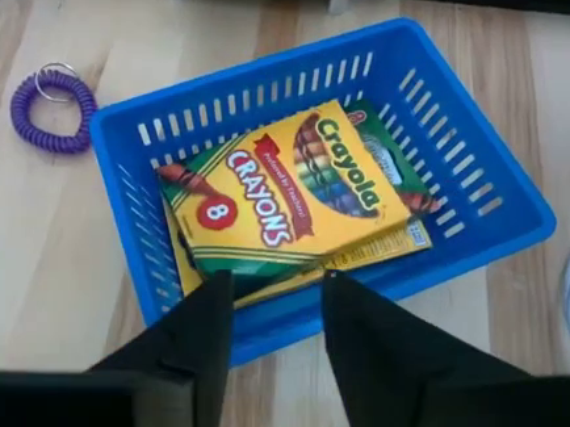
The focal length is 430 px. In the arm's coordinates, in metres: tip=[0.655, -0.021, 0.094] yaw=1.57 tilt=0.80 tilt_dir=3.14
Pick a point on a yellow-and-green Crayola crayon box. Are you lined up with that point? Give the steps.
Yellow-and-green Crayola crayon box: pixel (284, 193)
Going straight down, the gripper lands at: (260, 339)
Offset right in the picture ≈ 0.011 m
Offset up in the picture ≈ 0.061 m
Picture right, in the arm's axes = (cos(yaw), sin(yaw)) = (cos(1.57), sin(1.57)) = (0.001, 1.000)
Picture up, in the arm's axes = (-sin(yaw), cos(yaw)) = (-1.000, 0.001)
Move = offset right × picture right + offset up × picture up = 0.011 × (0.001, 1.000) + 0.061 × (-1.000, 0.001) = (-0.061, 0.011) m
Goal = tip + move = (0.655, -0.021) + (-0.061, 0.011) = (0.594, -0.010) m
Length of the move = √((-0.061)² + 0.011²) = 0.062 m
Lined up (within 0.02 m)? 0.062 ≥ 0.02, so no
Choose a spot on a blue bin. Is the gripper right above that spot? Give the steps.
Blue bin: pixel (381, 62)
Going straight down, the gripper lands at: (260, 339)
Offset right in the picture ≈ 0.059 m
Offset up in the picture ≈ 0.123 m
Picture right, in the arm's axes = (cos(yaw), sin(yaw)) = (cos(1.57), sin(1.57)) = (0.001, 1.000)
Picture up, in the arm's axes = (-sin(yaw), cos(yaw)) = (-1.000, 0.001)
Move = offset right × picture right + offset up × picture up = 0.059 × (0.001, 1.000) + 0.123 × (-1.000, 0.001) = (-0.123, 0.059) m
Goal = tip + move = (0.655, -0.021) + (-0.123, 0.059) = (0.532, 0.038) m
Length of the move = √((-0.123)² + 0.059²) = 0.136 m
Lined up (within 0.02 m)? 0.136 ≥ 0.02, so no
